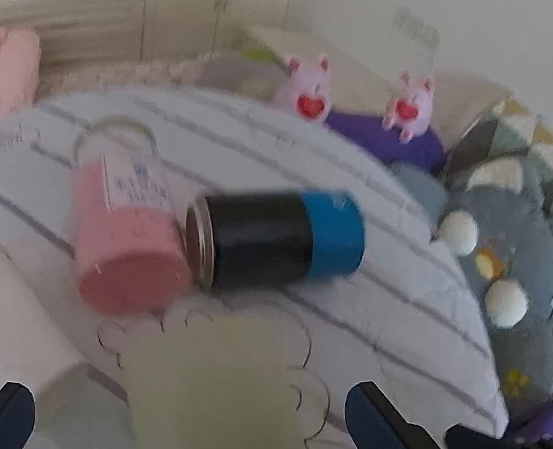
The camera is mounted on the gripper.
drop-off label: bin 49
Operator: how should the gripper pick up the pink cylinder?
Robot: gently, around its sides
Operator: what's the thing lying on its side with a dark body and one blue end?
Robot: a can or battery-like cylinder
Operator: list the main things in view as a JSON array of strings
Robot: ["pink cylinder", "black and blue cylinder", "pale green object", "white object", "round striped tabletop", "pink toys with red hearts", "grey patterned fabric"]
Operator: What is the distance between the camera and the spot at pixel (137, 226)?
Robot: roughly 19.0 cm
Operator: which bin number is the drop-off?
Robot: The drop-off is bin 49.
